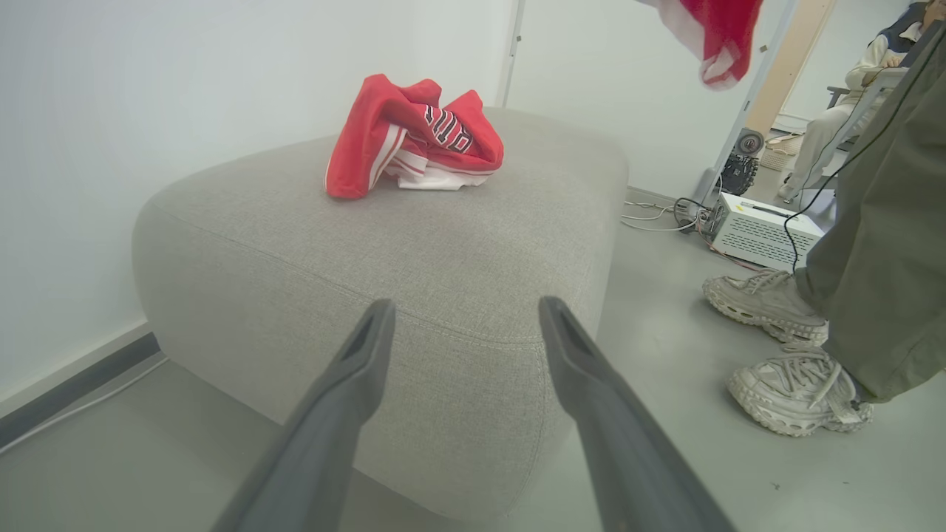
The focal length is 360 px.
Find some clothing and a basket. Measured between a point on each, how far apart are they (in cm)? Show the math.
Clothing: pixel (425, 145), depth ≈ 41.6 cm
Basket: pixel (783, 146), depth ≈ 210.8 cm
Difference across the image ≈ 202.8 cm
Depth difference = 210.8 - 41.6 = 169.2 cm
Straight-line distance = √(difference across the image² + depth difference²) = √(202.8² + 169.2²) = 264.1 cm
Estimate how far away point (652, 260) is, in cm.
113.2
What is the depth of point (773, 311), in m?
0.853
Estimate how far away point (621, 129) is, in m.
1.390
